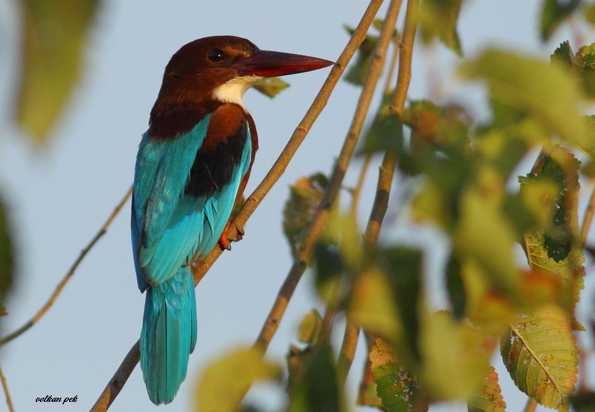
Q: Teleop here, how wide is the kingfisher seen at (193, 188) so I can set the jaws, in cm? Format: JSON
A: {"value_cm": 6.4}
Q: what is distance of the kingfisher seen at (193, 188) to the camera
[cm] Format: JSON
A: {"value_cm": 60.2}
